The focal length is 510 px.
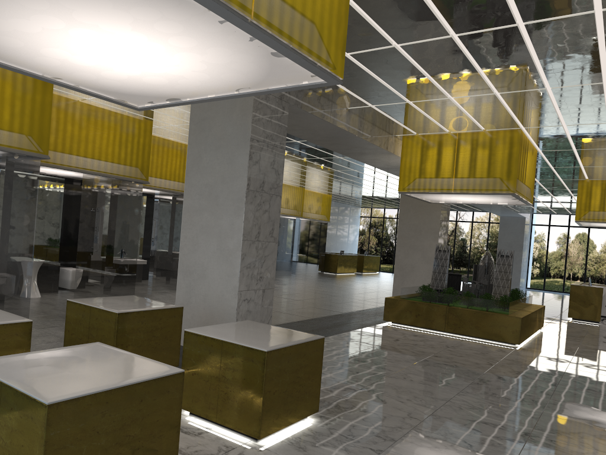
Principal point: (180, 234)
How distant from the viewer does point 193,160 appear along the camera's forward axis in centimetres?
1081

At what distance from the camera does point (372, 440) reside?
6433 mm

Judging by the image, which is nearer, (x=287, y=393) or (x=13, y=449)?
(x=13, y=449)

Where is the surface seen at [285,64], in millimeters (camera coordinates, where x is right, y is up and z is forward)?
(1020, 1645, 4867)

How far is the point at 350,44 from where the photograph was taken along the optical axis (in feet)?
28.7

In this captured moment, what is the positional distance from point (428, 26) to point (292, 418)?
6188mm

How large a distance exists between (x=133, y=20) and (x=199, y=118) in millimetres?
6718

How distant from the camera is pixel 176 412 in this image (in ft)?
15.6

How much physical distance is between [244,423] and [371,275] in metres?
37.6

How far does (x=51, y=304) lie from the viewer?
1465cm

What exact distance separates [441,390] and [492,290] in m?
9.06

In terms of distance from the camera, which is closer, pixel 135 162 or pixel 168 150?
pixel 135 162

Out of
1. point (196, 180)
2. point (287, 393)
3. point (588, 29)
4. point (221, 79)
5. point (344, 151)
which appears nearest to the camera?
point (221, 79)

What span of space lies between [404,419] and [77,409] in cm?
548

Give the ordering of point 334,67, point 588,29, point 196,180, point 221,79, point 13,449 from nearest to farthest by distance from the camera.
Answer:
1. point 13,449
2. point 334,67
3. point 221,79
4. point 588,29
5. point 196,180

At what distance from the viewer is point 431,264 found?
2035 centimetres

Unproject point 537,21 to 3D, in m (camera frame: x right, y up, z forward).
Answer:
(5.21, 3.10, 7.34)

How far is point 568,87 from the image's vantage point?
9.99 meters

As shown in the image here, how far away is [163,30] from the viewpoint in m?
4.28

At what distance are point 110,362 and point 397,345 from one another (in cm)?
1008

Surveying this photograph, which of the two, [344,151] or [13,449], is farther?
[344,151]

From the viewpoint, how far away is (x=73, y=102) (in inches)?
556

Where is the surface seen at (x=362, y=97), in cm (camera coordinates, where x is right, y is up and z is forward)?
(428, 322, 1184)
